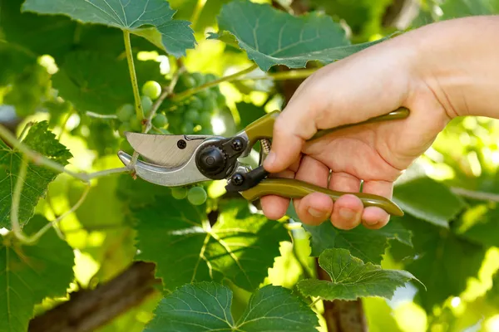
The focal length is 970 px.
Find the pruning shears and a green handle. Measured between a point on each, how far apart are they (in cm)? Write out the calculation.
Pruning shears: pixel (228, 164), depth ≈ 66.8 cm
Green handle: pixel (269, 119), depth ≈ 66.2 cm
Offset in the image plane ≈ 4.2 cm
Depth offset = 66.8 − 66.2 = 0.6 cm
Straight-line distance = √(offset in the image plane² + depth offset²) = √(4.2² + 0.6²) = 4.2 cm
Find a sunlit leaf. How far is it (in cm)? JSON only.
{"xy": [206, 242], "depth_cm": 75.9}
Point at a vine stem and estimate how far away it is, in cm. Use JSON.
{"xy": [133, 75], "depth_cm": 67.4}
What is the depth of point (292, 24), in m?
0.821
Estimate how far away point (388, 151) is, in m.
0.706
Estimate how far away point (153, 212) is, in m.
0.766
